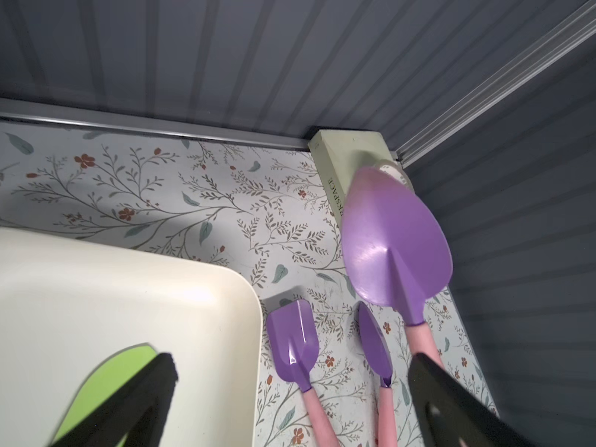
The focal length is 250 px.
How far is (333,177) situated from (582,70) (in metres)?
0.426

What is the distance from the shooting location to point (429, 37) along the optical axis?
1.228 feet

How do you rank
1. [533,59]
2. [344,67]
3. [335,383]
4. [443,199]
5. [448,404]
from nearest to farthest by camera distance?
[448,404] → [335,383] → [344,67] → [533,59] → [443,199]

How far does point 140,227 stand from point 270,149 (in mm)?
237

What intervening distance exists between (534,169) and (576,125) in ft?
0.261

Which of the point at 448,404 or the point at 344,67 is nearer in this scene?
the point at 448,404

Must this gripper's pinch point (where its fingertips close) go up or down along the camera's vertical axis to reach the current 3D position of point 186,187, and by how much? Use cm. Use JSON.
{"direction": "up", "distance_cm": 9.7}

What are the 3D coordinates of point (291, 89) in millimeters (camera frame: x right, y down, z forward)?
(-12, -198, 395)

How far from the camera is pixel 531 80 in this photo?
0.468 meters

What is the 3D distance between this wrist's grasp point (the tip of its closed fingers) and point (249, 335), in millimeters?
193

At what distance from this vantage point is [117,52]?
10.95 inches

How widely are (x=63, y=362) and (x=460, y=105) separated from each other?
0.734 m

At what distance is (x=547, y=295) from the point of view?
476mm

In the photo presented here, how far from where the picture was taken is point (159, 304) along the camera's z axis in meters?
0.276

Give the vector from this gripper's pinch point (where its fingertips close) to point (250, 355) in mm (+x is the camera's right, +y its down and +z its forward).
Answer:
(-46, 77, 161)

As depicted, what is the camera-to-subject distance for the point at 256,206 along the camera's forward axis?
0.385 meters

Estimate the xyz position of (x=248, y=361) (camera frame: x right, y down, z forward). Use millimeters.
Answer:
(-51, 132, 256)

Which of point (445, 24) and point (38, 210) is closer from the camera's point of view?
point (38, 210)

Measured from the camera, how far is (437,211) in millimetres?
626

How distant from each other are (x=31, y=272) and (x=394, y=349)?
480 mm

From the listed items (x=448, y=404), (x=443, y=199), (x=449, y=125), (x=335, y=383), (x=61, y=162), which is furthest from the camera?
(x=443, y=199)

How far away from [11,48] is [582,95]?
77.6 cm

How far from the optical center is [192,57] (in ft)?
1.005

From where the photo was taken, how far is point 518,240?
1.653 ft

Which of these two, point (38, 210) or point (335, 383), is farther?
point (335, 383)

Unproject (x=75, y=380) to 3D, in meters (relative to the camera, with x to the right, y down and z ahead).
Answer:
(-0.203, 0.134, 0.222)

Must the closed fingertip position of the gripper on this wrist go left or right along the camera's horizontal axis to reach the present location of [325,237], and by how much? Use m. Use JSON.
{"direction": "right", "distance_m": 0.049}
